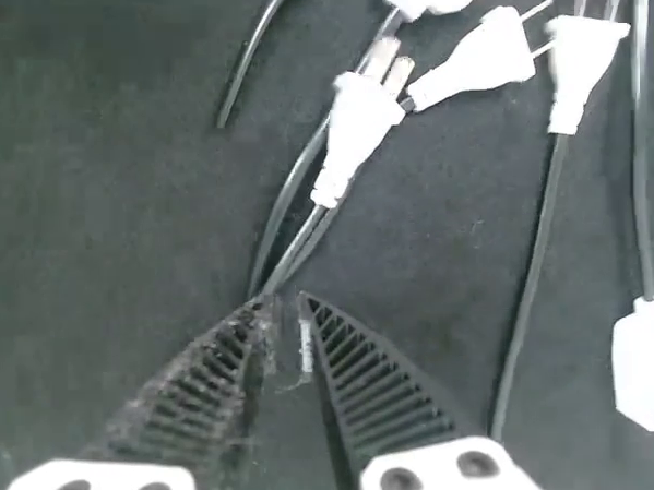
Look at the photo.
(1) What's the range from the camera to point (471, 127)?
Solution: 0.177 m
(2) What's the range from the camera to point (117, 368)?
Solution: 0.162 m
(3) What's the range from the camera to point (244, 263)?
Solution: 0.166 m
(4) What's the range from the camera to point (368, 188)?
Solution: 0.172 m
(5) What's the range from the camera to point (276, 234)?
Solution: 0.166 m
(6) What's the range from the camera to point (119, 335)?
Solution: 0.160 m
